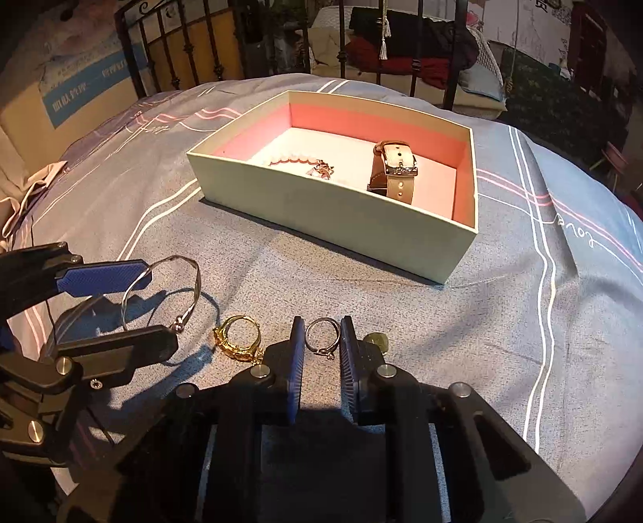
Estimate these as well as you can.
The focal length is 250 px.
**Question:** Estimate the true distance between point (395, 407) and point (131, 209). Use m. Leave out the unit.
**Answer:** 0.256

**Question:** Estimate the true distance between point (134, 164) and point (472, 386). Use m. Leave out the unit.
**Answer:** 0.405

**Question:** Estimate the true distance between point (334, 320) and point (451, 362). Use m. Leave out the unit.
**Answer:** 0.065

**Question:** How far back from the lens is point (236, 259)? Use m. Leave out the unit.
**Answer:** 0.151

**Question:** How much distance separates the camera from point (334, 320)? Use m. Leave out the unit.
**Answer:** 0.127

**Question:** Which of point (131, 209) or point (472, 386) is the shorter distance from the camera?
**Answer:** point (472, 386)

